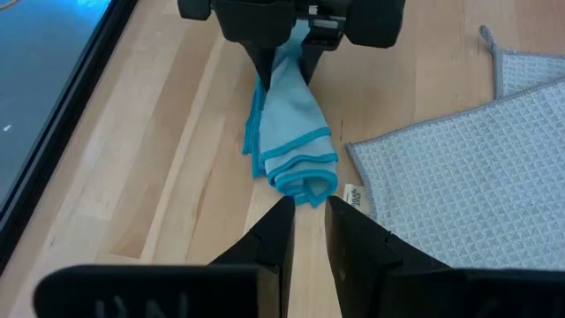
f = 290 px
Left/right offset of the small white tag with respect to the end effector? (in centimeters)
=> 4.9 centimetres to the right
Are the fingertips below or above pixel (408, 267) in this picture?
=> above
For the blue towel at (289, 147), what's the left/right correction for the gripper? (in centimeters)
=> 0.7 centimetres to the left
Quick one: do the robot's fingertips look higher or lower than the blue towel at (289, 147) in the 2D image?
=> lower
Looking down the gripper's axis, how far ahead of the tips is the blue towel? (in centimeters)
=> 12.6 centimetres
